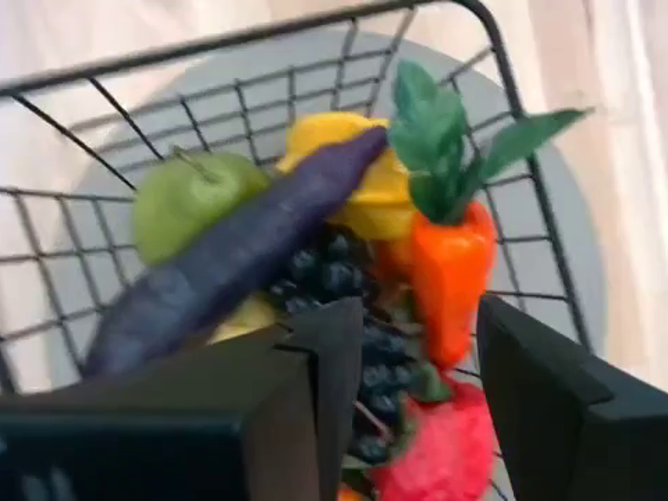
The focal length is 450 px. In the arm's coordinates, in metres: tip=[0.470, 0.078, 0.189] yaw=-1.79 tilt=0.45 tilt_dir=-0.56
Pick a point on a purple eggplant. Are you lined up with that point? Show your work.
Purple eggplant: pixel (226, 265)
Spot straight below the gripper: (330, 295)
Gap right in the image ≈ -0.055 m
Gap up in the image ≈ 0.017 m
Image right, in the arm's axes = (cos(yaw), sin(yaw)) = (cos(-1.79), sin(-1.79)) = (-0.217, -0.976)
Image up, in the arm's axes = (-sin(yaw), cos(yaw)) = (0.976, -0.217)
Move = gap right × image right + gap up × image up = -0.055 × (-0.217, -0.976) + 0.017 × (0.976, -0.217) = (0.029, 0.050) m
New position = tip + move = (0.470, 0.078) + (0.029, 0.050) = (0.499, 0.128) m
Length of the move = √(0.029² + 0.050²) = 0.058 m
Lined up (within 0.02 m)? 0.058 ≥ 0.02, so no
